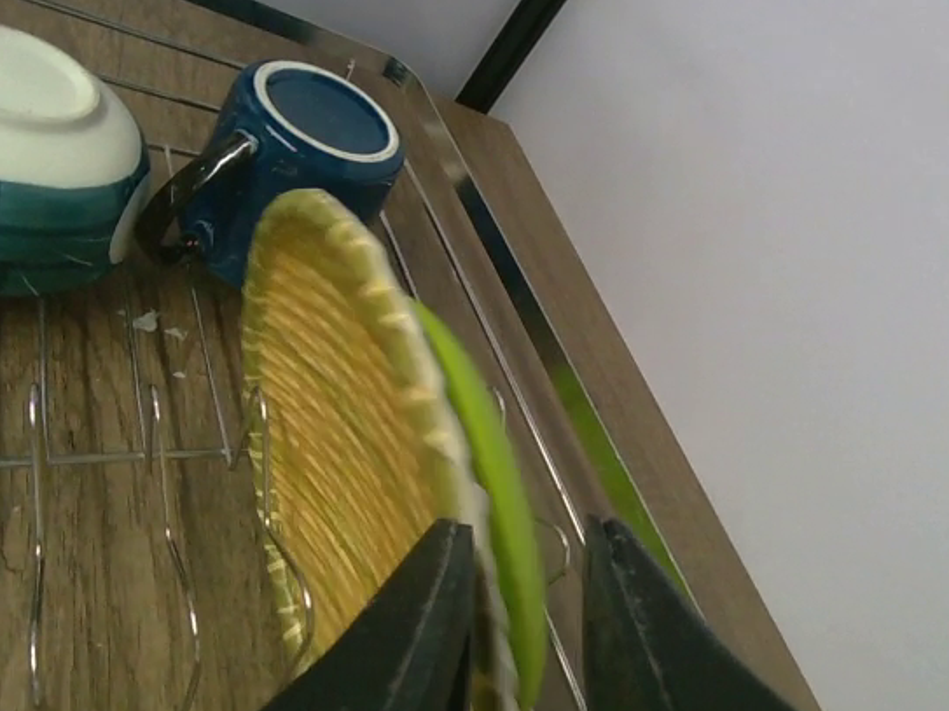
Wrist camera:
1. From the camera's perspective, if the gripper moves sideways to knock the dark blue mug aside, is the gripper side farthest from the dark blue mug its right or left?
right
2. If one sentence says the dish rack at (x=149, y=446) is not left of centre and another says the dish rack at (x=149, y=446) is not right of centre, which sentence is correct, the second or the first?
the second
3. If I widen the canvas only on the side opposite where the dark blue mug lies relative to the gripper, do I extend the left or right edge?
right
